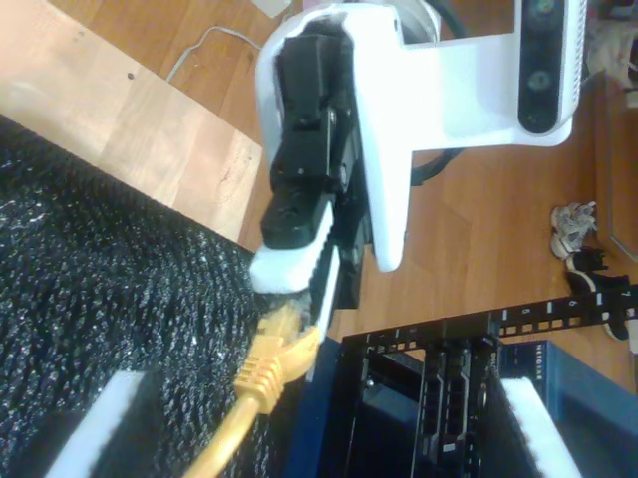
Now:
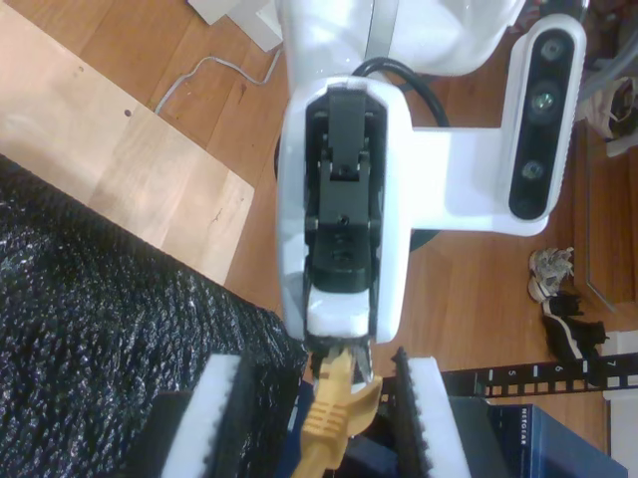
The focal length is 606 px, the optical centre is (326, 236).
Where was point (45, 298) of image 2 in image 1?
[57, 255]
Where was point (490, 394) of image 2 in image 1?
[505, 334]
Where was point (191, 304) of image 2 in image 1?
[203, 259]
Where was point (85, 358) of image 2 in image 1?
[100, 313]
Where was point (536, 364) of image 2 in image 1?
[550, 301]
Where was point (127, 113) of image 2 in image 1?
[129, 76]
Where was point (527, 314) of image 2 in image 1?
[551, 271]
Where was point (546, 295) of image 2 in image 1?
[569, 251]
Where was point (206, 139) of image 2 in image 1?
[217, 110]
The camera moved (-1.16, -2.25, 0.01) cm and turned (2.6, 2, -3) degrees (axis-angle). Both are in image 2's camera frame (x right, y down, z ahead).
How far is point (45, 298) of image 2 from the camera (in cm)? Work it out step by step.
Match in image 1: (57, 255)
Lens distortion: small
Without the rotation = (57, 255) rotated by (-2.6, -2, 3) degrees = (29, 268)
Shift in y = 268 - 298 = -30 px
Pixels from centre = 268 - 236 = 32 px
Depth = (focal length · move down - pixels from centre · move ahead) / shift = (606 · (-2.25) - 32 · 0.01) / (-30) = (-1363.5 - 0.32) / (-30) = -1363.82 / (-30) = 45.5 cm
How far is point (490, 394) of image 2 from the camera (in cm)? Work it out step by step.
Match in image 1: (505, 334)
Lens distortion: small
Without the rotation = (505, 334) rotated by (-2.6, -2, 3) degrees = (478, 370)
Shift in y = 370 - 394 = -24 px
Pixels from centre = 370 - 236 = 134 px
Depth = (focal length · move down - pixels from centre · move ahead) / shift = (606 · (-2.25) - 134 · 0.01) / (-24) = (-1363.5 - 1.34) / (-24) = -1364.84 / (-24) = 56.9 cm
